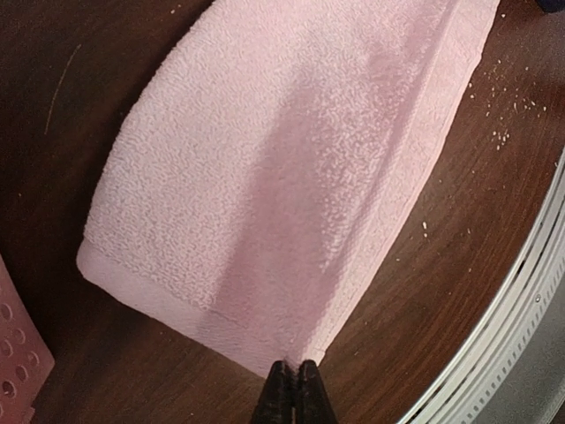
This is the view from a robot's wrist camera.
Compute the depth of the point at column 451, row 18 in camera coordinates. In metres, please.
Looks like 0.186 metres.
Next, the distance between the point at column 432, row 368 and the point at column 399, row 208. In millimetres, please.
The distance is about 150 millimetres.
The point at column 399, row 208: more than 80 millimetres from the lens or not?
yes
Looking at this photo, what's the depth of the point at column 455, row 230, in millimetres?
Roughly 206 millimetres.
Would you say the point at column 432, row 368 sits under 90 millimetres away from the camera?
no
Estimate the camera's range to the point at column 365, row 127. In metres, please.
About 0.167 metres.
